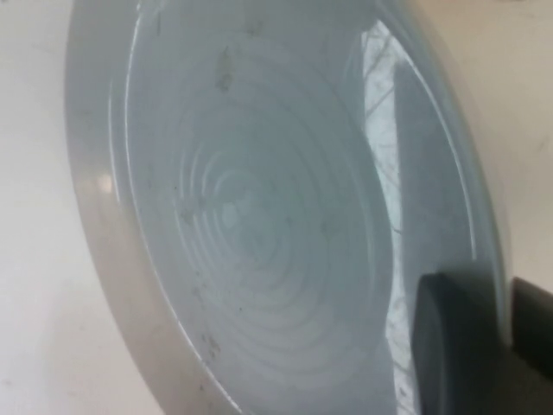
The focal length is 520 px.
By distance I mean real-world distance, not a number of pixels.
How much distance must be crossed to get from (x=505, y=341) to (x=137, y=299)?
18.1 cm

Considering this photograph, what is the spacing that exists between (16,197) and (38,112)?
0.188 ft

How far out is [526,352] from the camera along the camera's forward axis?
10.0cm

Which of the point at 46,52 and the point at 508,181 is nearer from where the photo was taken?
the point at 508,181

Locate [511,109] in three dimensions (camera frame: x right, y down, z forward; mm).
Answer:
(79, -34, 172)

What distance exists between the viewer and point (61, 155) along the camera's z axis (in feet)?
0.97

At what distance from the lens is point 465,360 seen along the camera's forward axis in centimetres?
7.7

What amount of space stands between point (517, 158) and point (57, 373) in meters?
0.28

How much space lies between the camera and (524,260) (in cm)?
17.3

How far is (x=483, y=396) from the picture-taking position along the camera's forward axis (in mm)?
66

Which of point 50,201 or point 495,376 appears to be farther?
point 50,201

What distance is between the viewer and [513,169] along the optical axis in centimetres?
17.2

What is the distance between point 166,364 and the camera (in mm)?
228

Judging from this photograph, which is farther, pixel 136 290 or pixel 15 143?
pixel 15 143

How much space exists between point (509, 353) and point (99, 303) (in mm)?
250

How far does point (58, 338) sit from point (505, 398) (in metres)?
0.30

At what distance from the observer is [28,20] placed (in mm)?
291

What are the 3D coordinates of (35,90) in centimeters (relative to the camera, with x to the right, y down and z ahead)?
(-13.2, -7.0, 29.7)

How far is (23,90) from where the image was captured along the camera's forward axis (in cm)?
30.2

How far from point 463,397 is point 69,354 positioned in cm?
28.9

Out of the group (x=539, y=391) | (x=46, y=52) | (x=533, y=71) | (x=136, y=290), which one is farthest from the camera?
(x=46, y=52)

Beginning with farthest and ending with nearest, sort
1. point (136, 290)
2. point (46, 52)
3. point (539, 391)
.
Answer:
point (46, 52)
point (136, 290)
point (539, 391)

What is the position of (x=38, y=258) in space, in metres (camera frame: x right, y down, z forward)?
(-0.140, 0.027, 0.318)
